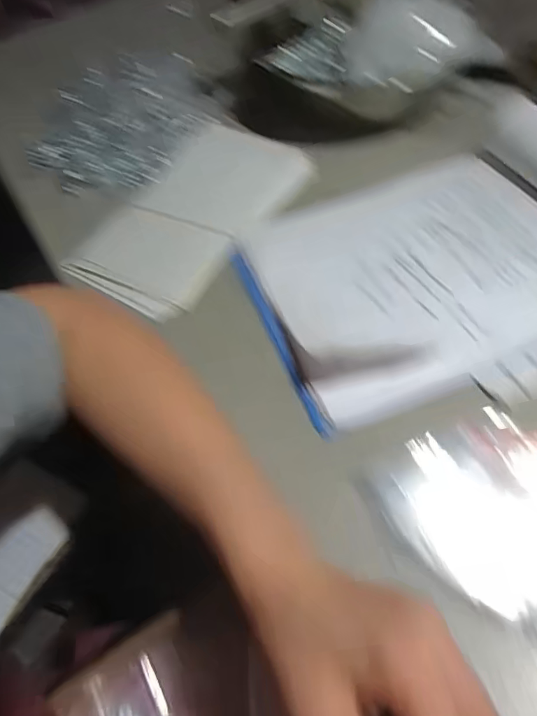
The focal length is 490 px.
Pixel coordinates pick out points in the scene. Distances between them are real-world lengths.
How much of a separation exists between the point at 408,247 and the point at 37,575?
0.572 m

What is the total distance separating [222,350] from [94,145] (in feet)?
1.106

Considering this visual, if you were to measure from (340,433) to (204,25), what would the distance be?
0.827 metres

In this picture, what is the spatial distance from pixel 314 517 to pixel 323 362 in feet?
0.370

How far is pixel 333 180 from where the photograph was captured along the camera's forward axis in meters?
0.520

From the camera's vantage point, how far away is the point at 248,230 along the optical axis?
1.520 ft

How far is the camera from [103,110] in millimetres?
596

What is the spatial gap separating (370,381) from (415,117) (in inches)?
13.91

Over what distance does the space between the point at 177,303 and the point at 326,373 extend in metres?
0.148

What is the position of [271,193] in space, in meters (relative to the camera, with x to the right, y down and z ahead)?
(0.003, -0.170, 0.502)

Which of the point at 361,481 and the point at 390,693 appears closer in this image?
the point at 390,693

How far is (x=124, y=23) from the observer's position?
898 millimetres

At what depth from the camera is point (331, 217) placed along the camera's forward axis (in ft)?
1.535

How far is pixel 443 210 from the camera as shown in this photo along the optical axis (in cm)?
43.8

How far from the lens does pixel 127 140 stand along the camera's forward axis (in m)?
0.563

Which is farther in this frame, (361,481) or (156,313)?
(156,313)

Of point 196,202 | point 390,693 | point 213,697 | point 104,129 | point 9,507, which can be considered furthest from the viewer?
point 9,507

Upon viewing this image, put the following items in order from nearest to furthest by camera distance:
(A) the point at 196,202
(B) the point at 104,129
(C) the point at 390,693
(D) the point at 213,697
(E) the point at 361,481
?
(C) the point at 390,693, (E) the point at 361,481, (D) the point at 213,697, (A) the point at 196,202, (B) the point at 104,129

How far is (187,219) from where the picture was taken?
1.590 ft

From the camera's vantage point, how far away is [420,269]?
414 mm

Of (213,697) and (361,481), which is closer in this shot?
(361,481)

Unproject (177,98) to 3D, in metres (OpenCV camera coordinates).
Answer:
(-0.110, -0.313, 0.587)

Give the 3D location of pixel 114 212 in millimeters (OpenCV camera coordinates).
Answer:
(-160, -151, 504)
